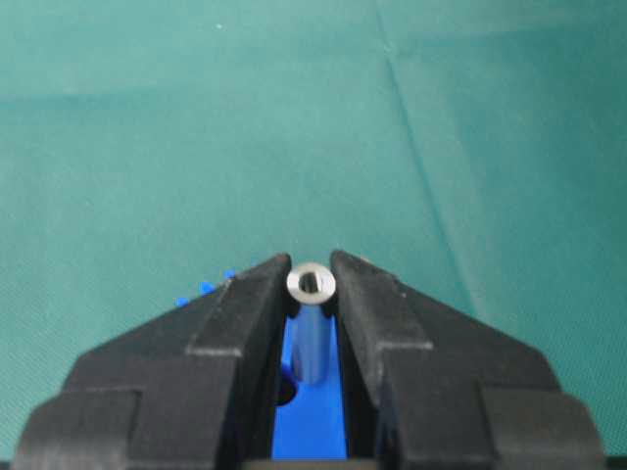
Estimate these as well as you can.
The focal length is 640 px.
distance camera to point (97, 198): 25.8 cm.
depth reading for point (263, 192): 26.3 cm.
point (55, 67) distance to camera: 29.0 cm.
depth to point (191, 265): 24.5 cm.
